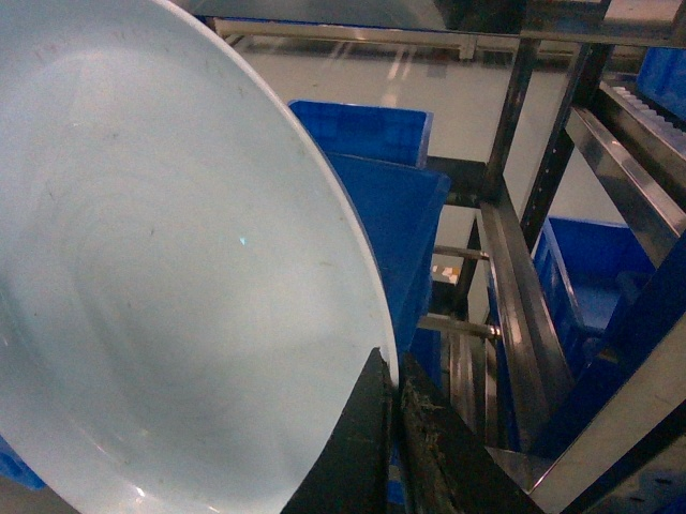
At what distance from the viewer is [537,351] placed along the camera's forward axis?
53.3cm

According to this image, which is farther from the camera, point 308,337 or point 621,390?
point 621,390

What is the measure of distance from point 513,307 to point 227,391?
0.566 m

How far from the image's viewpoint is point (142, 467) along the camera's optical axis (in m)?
0.162

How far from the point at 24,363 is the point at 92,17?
126 millimetres

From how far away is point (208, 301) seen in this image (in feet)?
0.401

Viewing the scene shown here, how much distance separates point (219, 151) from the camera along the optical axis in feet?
0.340

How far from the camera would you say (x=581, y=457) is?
0.313m

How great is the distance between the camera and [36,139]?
0.124 metres

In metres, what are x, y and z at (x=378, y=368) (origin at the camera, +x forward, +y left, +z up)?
(0.088, -0.006, -0.021)

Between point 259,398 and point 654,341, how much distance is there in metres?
0.216

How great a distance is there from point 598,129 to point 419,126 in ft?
1.313

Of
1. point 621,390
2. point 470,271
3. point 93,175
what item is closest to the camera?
point 93,175

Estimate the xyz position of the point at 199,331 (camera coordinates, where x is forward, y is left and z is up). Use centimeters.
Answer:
(12.9, 4.5, -1.9)

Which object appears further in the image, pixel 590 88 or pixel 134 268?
pixel 590 88

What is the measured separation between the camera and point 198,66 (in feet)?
0.299

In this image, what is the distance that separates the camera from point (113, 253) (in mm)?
133

